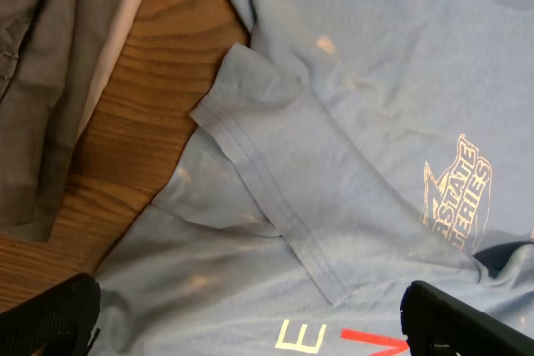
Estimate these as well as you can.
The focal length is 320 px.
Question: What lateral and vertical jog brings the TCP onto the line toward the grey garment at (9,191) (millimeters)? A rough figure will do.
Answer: 99 millimeters left, 10 millimeters up

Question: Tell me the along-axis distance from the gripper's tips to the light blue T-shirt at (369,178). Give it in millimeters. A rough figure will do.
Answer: ~126 millimeters

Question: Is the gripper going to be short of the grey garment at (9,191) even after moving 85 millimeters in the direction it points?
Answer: no

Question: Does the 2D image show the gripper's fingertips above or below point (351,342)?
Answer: above

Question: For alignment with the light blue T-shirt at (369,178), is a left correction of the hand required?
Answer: no

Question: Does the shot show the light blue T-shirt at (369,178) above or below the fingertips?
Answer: above

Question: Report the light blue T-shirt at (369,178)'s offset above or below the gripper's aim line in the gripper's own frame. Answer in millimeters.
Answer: 23 millimeters down

